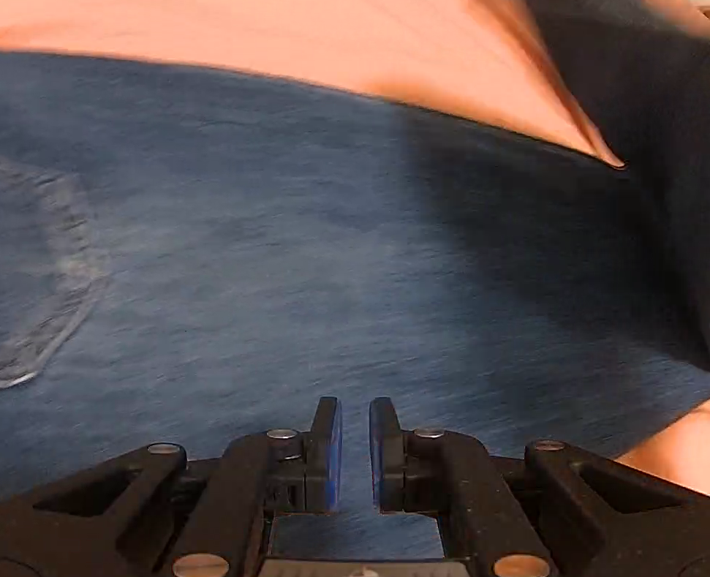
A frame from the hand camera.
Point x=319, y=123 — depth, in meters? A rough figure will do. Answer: approx. 0.28 meters
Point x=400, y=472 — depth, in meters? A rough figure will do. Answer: approx. 0.10 meters
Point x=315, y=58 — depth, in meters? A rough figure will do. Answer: approx. 0.34 meters
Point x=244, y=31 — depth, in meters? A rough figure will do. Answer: approx. 0.33 meters
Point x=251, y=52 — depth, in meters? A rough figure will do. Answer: approx. 0.32 meters
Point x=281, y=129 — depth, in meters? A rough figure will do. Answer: approx. 0.26 meters
